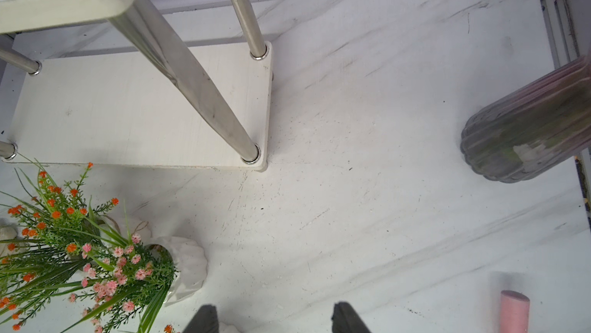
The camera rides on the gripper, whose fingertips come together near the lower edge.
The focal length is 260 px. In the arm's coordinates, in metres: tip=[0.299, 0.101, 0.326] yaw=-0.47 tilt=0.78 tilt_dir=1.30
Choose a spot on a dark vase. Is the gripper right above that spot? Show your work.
Dark vase: pixel (570, 108)
Spot straight below the gripper: (313, 271)
Gap right in the image ≈ 0.245 m
Gap up in the image ≈ 0.140 m
Image right, in the arm's axes = (cos(yaw), sin(yaw)) = (cos(-0.47), sin(-0.47)) = (0.892, -0.453)
Image up, in the arm's axes = (-sin(yaw), cos(yaw)) = (0.453, 0.892)
Move = gap right × image right + gap up × image up = 0.245 × (0.892, -0.453) + 0.140 × (0.453, 0.892) = (0.282, 0.014) m
Target = tip + move = (0.299, 0.101) + (0.282, 0.014) = (0.581, 0.115) m
Length of the move = √(0.282² + 0.014²) = 0.282 m
Lined up (within 0.02 m)? 0.282 ≥ 0.02, so no
